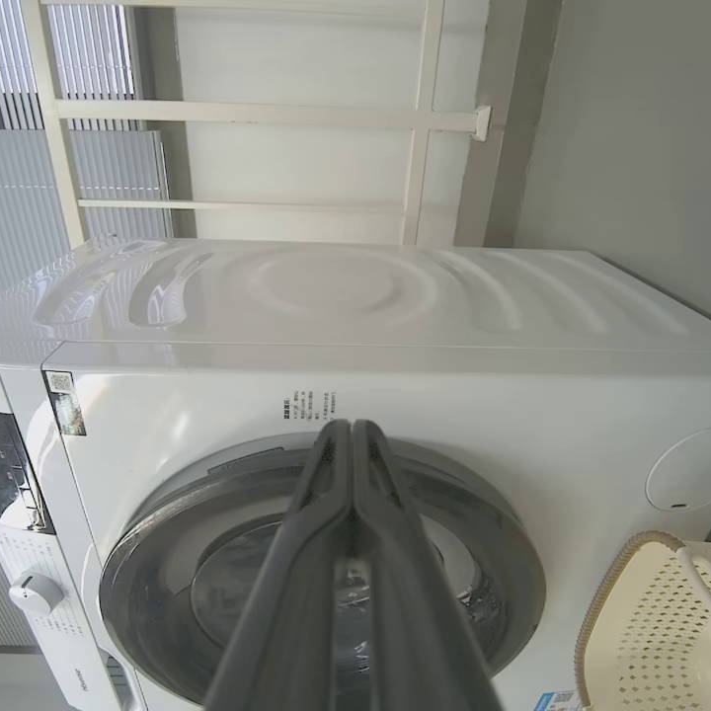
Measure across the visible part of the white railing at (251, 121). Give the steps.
True size ≈ 88.9 cm
Edge pixels: (44, 123), (488, 119)
Apparent size = √((488 - 44)² + (123 - 119)²) = 444 px
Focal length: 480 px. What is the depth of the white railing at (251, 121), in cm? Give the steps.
Distance = focal length × true size / apparent size = 480 × 88.9 / 444 = 96.1 cm
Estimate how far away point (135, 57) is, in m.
1.00
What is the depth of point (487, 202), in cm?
106.4
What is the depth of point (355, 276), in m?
0.59
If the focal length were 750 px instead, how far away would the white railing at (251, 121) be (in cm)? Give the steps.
Distance = focal length × true size / apparent size = 750 × 88.9 / 444 = 150.2 cm
